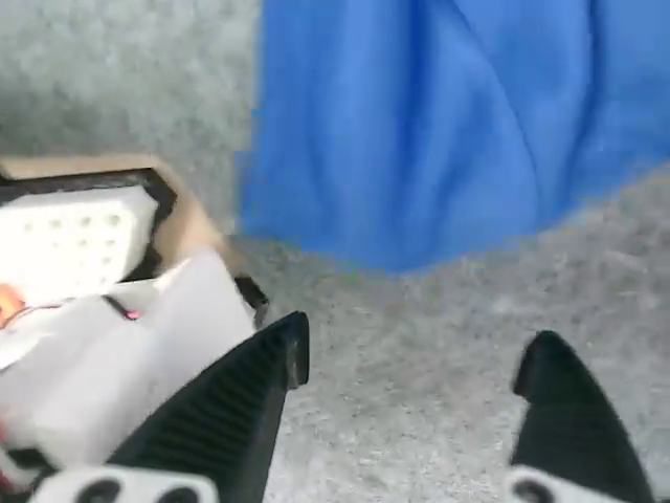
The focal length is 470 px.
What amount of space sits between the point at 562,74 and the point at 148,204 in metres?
0.139

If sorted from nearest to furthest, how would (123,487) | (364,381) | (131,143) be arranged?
(123,487), (131,143), (364,381)

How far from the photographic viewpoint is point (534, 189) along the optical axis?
15.4 cm

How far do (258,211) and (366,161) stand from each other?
43mm

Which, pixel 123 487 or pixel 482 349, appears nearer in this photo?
pixel 123 487

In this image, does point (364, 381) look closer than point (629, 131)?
No

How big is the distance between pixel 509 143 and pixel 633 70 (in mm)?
38

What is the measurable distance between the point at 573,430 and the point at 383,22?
11.5 centimetres

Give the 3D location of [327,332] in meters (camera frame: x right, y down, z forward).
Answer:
(-0.007, 0.032, 0.190)

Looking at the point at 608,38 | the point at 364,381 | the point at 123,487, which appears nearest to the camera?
the point at 123,487

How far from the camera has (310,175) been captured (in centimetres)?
16.0

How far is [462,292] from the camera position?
0.573 ft

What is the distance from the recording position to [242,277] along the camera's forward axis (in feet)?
0.603

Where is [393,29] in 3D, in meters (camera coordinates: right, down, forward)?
(0.014, -0.065, 0.138)

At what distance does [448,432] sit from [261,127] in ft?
0.490

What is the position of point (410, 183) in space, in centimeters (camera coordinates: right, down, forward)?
(2.2, -2.3, 15.7)

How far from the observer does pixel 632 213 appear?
155 mm

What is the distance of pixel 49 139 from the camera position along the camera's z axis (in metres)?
0.167

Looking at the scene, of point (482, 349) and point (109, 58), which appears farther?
point (482, 349)

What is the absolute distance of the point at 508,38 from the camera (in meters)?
0.136

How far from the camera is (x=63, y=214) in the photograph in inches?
6.24

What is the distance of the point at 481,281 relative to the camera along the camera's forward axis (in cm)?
17.2

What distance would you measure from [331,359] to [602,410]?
0.391 ft
